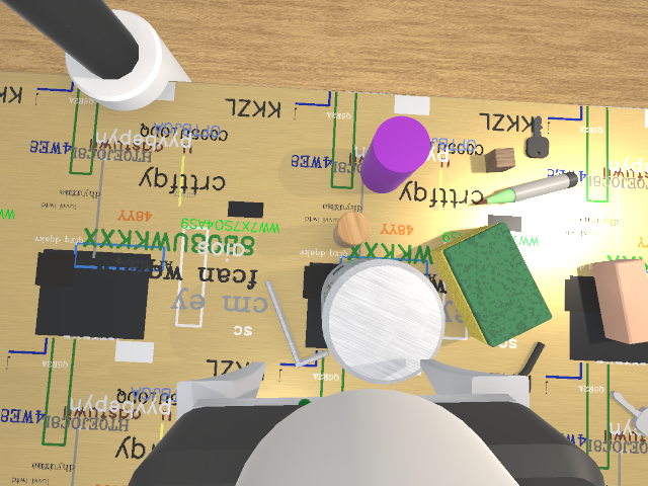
- How far does the sponge at x=491, y=285 lie from the point of view of this shot?
- 244 mm
- whats closer to the camera the can at x=381, y=319 or the block at x=499, y=160
- the can
- the hex key at x=288, y=333 further from lens than the cylinder at x=351, y=230
- yes
- Could you estimate how far the marker at x=534, y=188 is from the camera?
- 270 mm
- Which one's nearer, pixel x=128, y=315 or pixel x=580, y=57?
- pixel x=128, y=315
- How far away from the viewer does pixel x=583, y=273 sit?
- 282 mm
- Pixel x=174, y=172 closer than pixel x=427, y=333?
- no
- What's the camera depth reading for pixel x=446, y=177?
- 285 mm
